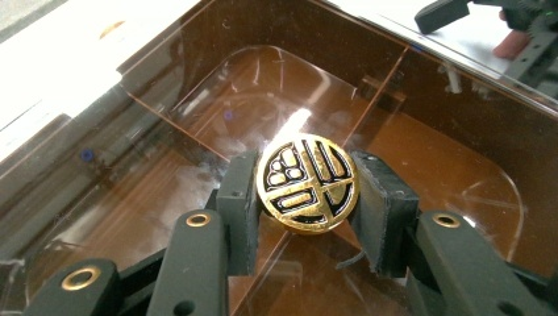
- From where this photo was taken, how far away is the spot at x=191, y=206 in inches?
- 7.5 in.
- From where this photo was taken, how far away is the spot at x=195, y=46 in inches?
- 8.0 in.
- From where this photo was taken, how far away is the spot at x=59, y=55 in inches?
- 10.1 in.
